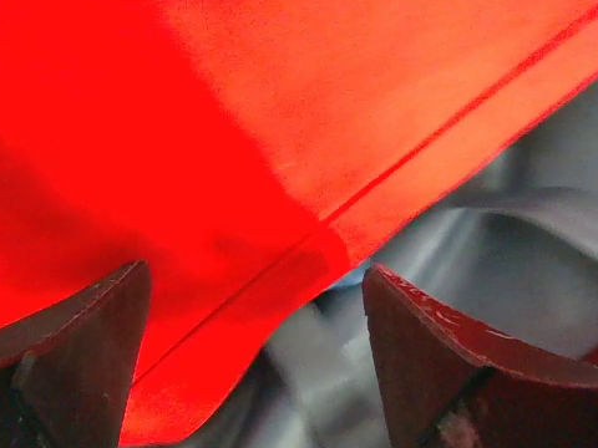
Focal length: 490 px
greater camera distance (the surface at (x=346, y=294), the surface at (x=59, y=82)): The surface at (x=346, y=294).
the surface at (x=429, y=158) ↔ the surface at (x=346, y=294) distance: 6.2 cm.
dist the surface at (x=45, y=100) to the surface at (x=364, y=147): 9.2 cm.
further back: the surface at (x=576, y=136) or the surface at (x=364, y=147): The surface at (x=576, y=136).
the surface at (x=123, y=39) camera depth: 12.3 cm.
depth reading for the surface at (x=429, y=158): 15.4 cm.
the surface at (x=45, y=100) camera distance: 12.4 cm.
